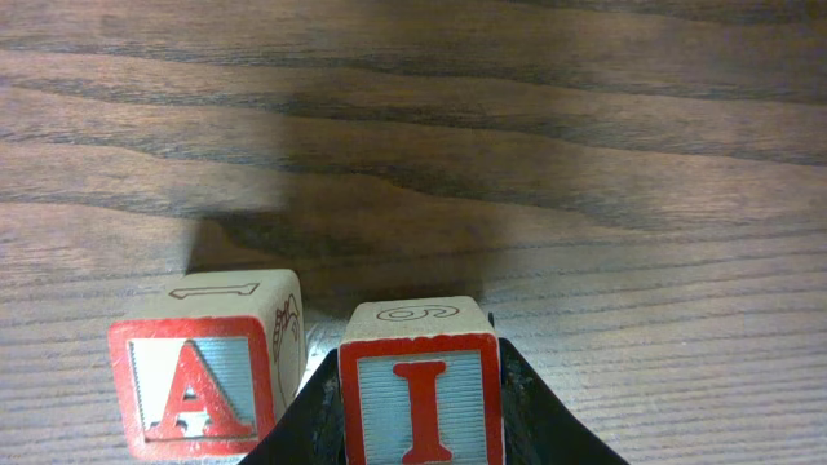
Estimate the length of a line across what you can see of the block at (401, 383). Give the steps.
Actual span ≈ 2.9 cm
Edges: (341, 387), (498, 379)
Span in the image = √((498 - 341)² + (387 - 379)²) = 157 px
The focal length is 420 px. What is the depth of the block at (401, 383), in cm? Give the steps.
Distance = focal length × actual span / span in the image = 420 × 2.9 / 157 = 7.8 cm
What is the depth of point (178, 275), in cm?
10.7
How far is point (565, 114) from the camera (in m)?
0.104
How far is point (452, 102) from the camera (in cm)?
10.2
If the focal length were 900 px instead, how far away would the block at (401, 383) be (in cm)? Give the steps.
Distance = focal length × actual span / span in the image = 900 × 2.9 / 157 = 16.6 cm
